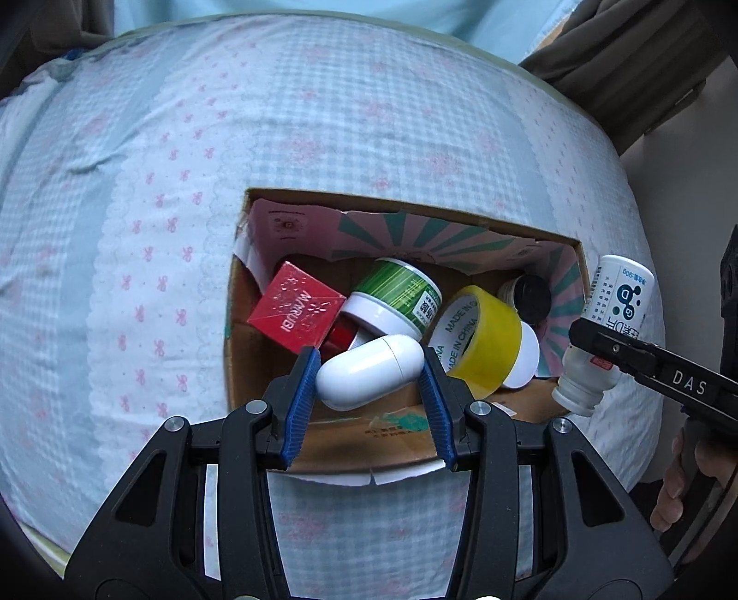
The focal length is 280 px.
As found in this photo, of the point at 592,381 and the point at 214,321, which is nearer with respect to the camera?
the point at 592,381

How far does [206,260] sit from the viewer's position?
0.752ft

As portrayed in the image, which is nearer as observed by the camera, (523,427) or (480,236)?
(523,427)

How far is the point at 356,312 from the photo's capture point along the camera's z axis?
0.20m

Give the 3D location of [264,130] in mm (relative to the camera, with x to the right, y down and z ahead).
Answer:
(-118, -172, 273)

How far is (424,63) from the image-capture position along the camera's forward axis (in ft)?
1.20

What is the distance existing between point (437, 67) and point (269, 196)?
16.41 inches

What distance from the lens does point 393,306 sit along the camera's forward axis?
0.653 ft

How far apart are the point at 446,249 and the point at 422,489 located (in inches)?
9.40

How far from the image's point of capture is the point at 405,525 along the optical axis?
0.689 ft

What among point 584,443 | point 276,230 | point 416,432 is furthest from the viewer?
point 276,230

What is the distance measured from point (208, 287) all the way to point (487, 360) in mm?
236

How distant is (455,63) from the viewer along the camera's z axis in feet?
1.28

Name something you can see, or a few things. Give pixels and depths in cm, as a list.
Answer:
- white capsule case (369,379): 9.4 cm
- cardboard box (392,434): 18.0 cm
- bed (139,231): 21.4 cm

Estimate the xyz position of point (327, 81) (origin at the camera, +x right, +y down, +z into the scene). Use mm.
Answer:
(-56, -271, 311)

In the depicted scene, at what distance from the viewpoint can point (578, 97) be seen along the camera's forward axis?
1.727ft

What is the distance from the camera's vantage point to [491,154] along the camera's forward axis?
0.35 metres

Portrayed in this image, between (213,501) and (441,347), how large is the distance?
273 mm
